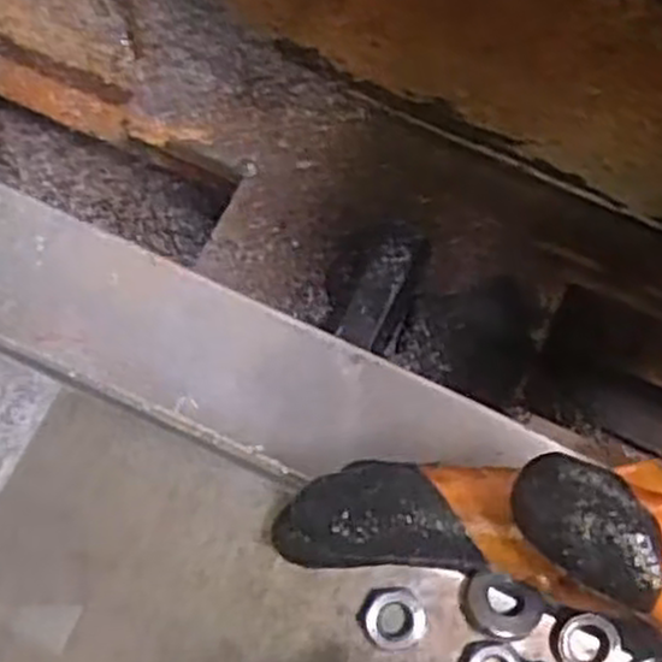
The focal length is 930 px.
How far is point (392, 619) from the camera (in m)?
0.265
